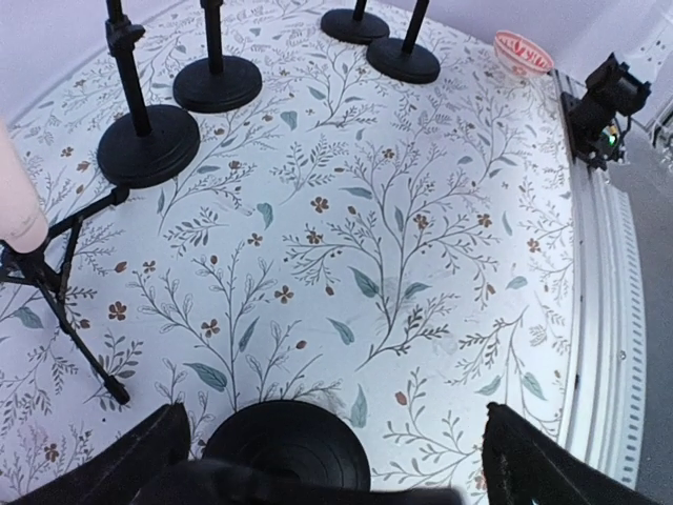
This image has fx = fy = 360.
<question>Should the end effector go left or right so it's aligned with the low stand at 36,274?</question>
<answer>Hmm, left.</answer>
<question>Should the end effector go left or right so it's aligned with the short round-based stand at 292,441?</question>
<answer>Hmm, left.</answer>
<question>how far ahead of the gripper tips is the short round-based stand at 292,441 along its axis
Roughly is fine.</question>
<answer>7 cm or so.</answer>
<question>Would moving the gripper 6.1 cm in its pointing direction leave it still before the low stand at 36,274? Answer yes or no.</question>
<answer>yes</answer>
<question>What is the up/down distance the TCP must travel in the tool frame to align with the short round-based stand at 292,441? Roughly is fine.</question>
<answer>Looks like 12 cm down.</answer>
